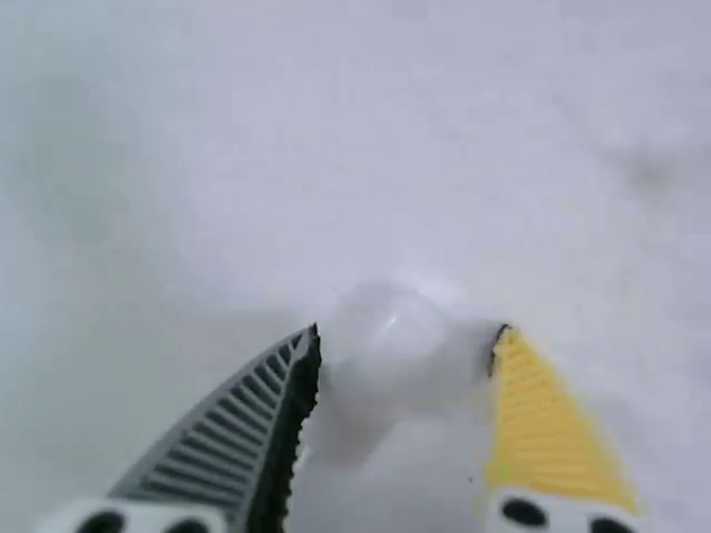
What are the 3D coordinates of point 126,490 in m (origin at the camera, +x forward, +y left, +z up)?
(0.082, 0.036, -0.037)

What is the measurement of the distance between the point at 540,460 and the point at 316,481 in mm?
84

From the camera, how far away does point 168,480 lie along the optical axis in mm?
83

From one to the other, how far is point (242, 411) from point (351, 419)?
0.172ft

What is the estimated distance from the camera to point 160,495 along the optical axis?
8.1 cm

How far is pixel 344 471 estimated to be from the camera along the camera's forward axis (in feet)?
0.48

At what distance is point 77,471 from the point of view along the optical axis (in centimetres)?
16.0

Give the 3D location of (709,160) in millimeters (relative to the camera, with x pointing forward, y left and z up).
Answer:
(116, -84, 24)

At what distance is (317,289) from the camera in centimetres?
13.7

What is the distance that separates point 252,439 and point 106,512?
26 millimetres

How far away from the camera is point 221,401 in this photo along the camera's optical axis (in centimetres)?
9.9

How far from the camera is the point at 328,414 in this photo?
0.468ft

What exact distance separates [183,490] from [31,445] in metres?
0.11

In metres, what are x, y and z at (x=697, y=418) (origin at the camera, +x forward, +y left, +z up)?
(0.131, -0.092, -0.041)

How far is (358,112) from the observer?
126 mm

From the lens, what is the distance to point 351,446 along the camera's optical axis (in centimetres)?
14.5
